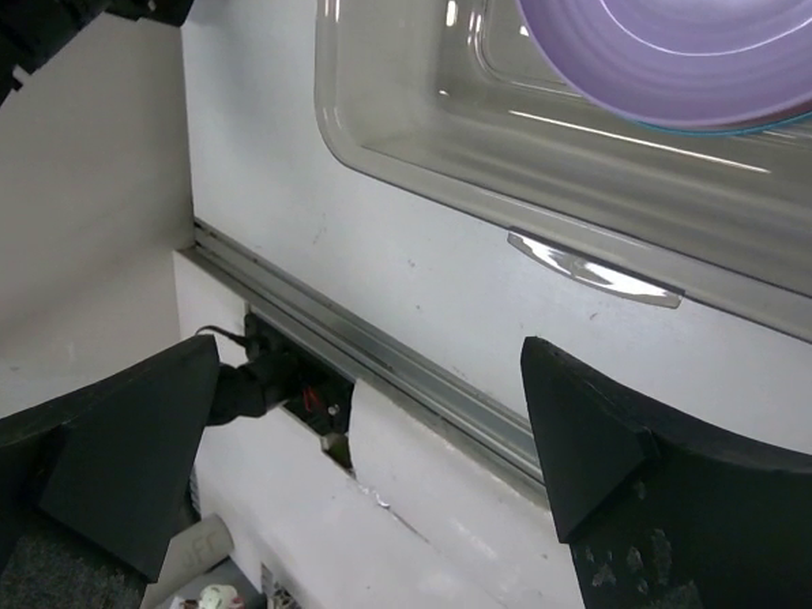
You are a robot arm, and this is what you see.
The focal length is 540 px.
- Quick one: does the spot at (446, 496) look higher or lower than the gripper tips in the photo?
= lower
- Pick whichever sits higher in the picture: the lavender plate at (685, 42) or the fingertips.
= the lavender plate at (685, 42)
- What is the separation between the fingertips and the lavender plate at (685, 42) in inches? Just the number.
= 8.4
